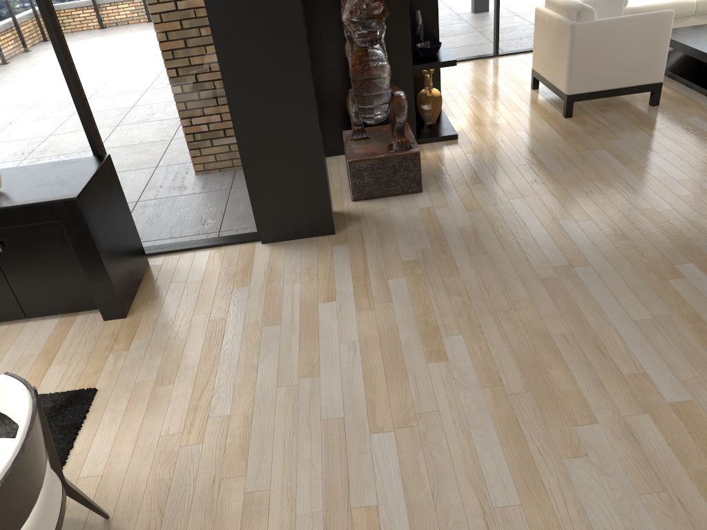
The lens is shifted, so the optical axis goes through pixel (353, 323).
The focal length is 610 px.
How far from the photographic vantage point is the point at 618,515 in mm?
2064

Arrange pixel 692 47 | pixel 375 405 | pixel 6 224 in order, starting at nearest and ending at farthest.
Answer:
1. pixel 375 405
2. pixel 6 224
3. pixel 692 47

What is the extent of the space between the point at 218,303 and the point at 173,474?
125 cm

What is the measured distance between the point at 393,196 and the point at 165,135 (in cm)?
160

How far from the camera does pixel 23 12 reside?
3237 mm

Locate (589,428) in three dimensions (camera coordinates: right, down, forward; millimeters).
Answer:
(925, 411, 2391)

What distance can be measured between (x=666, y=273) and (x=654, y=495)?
150 cm

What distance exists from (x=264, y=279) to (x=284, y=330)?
1.88ft

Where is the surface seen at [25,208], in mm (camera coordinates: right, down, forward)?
(-1634, -572, 3040)

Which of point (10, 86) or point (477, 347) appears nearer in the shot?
point (477, 347)

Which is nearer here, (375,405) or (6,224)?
(375,405)

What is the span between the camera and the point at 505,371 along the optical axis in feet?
8.90

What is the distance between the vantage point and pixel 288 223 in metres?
3.92

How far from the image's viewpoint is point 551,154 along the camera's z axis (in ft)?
15.3

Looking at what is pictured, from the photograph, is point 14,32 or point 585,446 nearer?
point 585,446

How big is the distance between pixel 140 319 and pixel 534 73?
14.9 ft

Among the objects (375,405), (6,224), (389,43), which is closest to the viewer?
(375,405)

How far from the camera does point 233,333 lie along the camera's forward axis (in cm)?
320

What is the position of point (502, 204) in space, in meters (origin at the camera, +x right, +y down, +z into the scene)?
(0.99, -0.79, 4.06)

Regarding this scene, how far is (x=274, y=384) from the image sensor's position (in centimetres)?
283

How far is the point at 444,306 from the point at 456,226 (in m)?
0.89

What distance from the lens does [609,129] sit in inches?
194

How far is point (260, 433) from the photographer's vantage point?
2.58m
